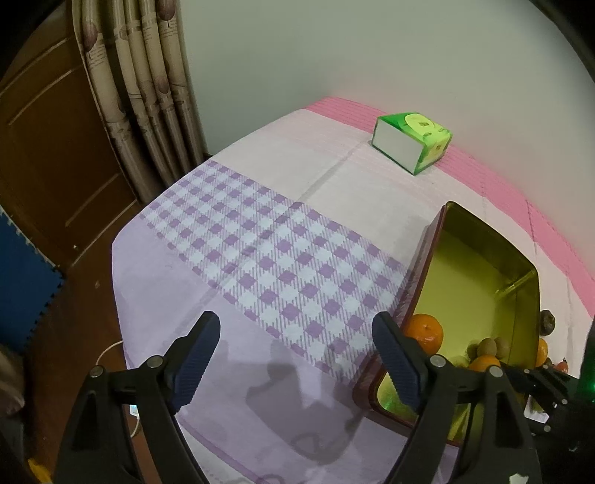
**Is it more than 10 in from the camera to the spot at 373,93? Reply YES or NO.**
YES

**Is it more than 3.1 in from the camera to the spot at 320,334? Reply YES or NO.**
YES

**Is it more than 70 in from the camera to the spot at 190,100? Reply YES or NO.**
NO

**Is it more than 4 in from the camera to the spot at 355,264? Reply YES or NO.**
YES

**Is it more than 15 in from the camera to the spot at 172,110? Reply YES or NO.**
YES

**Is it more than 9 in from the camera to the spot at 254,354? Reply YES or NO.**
NO

